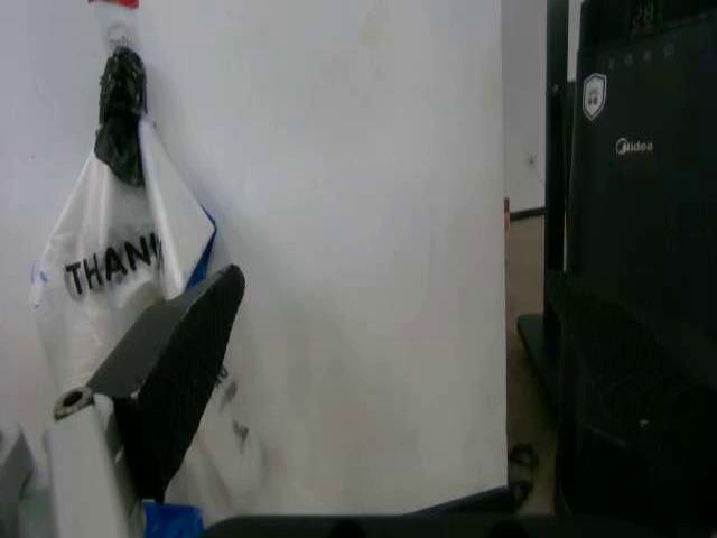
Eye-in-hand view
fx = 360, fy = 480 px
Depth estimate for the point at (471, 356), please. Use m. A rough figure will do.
Depth: 0.60 meters.
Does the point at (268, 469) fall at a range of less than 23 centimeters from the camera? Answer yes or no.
no
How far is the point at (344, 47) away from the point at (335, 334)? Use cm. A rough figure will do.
About 31 centimeters, straight-line.
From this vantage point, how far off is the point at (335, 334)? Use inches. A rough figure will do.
I'd say 22 inches.
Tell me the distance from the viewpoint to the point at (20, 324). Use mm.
Depth: 483 millimeters.
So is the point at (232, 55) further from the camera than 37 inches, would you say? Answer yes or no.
no
